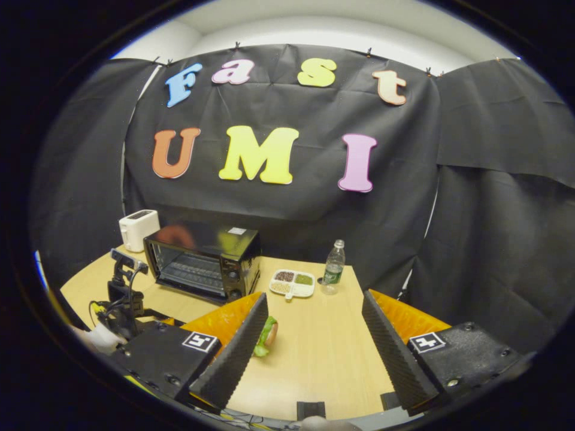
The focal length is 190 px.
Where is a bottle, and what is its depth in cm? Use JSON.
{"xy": [333, 263], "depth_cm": 62.8}
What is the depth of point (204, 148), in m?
0.786
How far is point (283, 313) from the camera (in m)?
0.505
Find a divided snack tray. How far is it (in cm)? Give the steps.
Pixel: (293, 282)
Endpoints: (269, 281), (314, 289)
Span in the image = √((314 - 269)² + (289 - 281)²) = 46 px
Real span ≈ 16.0 cm
Distance = focal length · real span / span in the image = 190 · 16.0 / 46 = 66.1 cm
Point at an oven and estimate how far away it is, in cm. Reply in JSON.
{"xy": [203, 261], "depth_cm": 60.6}
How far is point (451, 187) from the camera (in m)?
0.724
